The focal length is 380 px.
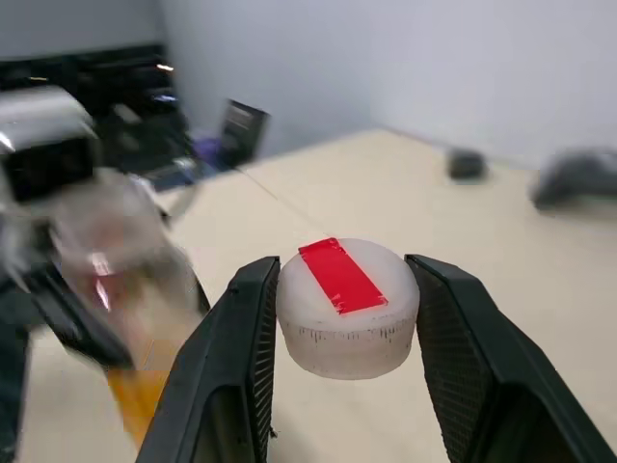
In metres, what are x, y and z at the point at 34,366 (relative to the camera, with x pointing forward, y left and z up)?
(0.370, 0.266, -0.134)

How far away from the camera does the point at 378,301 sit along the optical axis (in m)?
0.081

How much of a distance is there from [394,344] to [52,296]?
0.158 metres

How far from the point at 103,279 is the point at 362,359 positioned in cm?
10.9

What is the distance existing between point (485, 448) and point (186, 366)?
53mm

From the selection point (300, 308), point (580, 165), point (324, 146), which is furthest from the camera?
point (324, 146)

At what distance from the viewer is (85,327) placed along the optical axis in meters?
0.159

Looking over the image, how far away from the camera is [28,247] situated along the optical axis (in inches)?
7.23

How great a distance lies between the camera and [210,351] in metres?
0.063

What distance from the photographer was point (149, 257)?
0.484 feet

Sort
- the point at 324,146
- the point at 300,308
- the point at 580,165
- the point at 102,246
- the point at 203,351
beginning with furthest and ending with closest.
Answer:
the point at 324,146, the point at 580,165, the point at 102,246, the point at 300,308, the point at 203,351

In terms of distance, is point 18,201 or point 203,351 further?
point 18,201

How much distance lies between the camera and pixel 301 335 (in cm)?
8.3

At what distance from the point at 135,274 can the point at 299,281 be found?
85mm

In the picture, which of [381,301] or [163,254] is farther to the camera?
[163,254]

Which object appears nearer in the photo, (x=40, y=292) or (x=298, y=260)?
(x=298, y=260)

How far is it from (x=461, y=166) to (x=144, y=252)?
54.9cm

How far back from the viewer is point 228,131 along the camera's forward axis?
1.000 metres

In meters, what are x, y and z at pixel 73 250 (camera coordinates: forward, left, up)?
(0.143, 0.087, -0.008)

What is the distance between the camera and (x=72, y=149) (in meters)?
0.170

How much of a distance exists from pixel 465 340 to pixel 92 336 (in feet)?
0.495

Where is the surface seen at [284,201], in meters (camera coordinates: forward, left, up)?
(0.617, 0.030, 0.048)

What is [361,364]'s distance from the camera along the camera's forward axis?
0.270 feet
